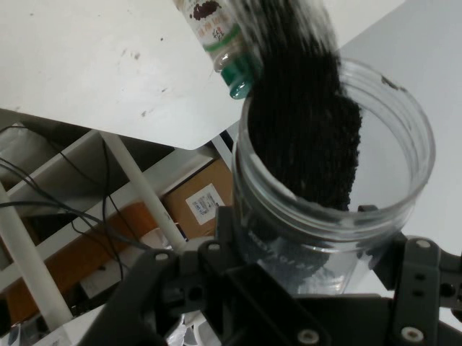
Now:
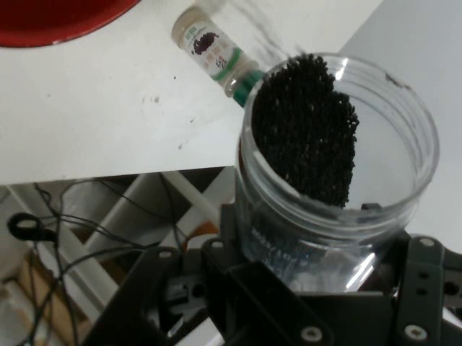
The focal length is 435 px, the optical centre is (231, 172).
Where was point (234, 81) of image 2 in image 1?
[227, 56]
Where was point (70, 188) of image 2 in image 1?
[3, 132]
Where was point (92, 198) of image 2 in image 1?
[24, 148]
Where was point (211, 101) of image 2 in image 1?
[188, 75]
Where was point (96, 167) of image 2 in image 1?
[54, 109]
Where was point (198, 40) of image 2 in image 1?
[199, 4]
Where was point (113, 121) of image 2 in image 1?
[87, 65]
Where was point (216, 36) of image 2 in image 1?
[218, 6]
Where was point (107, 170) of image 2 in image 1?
[64, 115]
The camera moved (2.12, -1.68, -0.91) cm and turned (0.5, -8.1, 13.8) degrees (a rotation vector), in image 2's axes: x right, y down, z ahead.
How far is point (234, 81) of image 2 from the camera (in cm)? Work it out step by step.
Same point in image 1: (227, 56)
Lens distortion: small
Corrected for the turn = (227, 56) rotated by (-0.5, 8.1, -13.8) degrees = (261, 56)
Parallax in x = 261 - 234 = 27 px
Pixels from centre = 261 - 231 = 30 px
Depth = (focal length * move right - pixels from centre * move ahead) / parallax = (435 * 2.12 - 30 * (-0.91)) / 27 = (922.2 - (-27.3)) / 27 = 949.5 / 27 = 35.2 cm
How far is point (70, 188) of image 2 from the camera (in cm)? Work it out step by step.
Same point in image 1: (3, 132)
Lens distortion: small
Corrected for the turn = (3, 132) rotated by (-0.5, 8.1, -13.8) degrees = (74, 183)
Parallax in y = 183 - 188 = -5 px, too small to triangulate
Depth ≈ 149.8 cm
